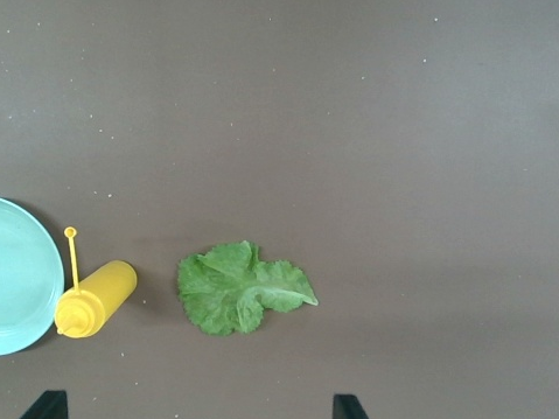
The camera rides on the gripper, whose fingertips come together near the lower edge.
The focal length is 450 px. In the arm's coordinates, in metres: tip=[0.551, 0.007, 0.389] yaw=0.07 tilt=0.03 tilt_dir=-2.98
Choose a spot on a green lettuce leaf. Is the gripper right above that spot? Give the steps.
Green lettuce leaf: at (226, 287)
Where the gripper would land: (230, 253)
Offset right in the image ≈ -0.006 m
Offset up in the image ≈ -0.044 m
Image right, in the arm's axes = (cos(yaw), sin(yaw)) = (cos(0.07), sin(0.07)) = (0.998, 0.070)
Image up, in the arm's axes = (-sin(yaw), cos(yaw)) = (-0.070, 0.998)
Move = offset right * image right + offset up * image up = -0.006 * (0.998, 0.070) + (-0.044) * (-0.070, 0.998) = (-0.003, -0.044) m
Target = tip + move = (0.551, 0.007) + (-0.003, -0.044) = (0.548, -0.037) m
Length of the move = sqrt((-0.003)^2 + (-0.044)^2) = 0.044 m
Lined up (within 0.02 m)? 0.044 >= 0.02, so no
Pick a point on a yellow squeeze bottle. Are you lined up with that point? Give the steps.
Yellow squeeze bottle: at (86, 305)
Where the gripper would land: (230, 253)
Offset right in the image ≈ -0.128 m
Offset up in the image ≈ -0.028 m
Image right, in the arm's axes = (cos(yaw), sin(yaw)) = (cos(0.07), sin(0.07)) = (0.998, 0.070)
Image up, in the arm's axes = (-sin(yaw), cos(yaw)) = (-0.070, 0.998)
Move = offset right * image right + offset up * image up = -0.128 * (0.998, 0.070) + (-0.028) * (-0.070, 0.998) = (-0.126, -0.037) m
Target = tip + move = (0.551, 0.007) + (-0.126, -0.037) = (0.425, -0.030) m
Length of the move = sqrt((-0.126)^2 + (-0.037)^2) = 0.131 m
Lined up (within 0.02 m)? 0.131 >= 0.02, so no
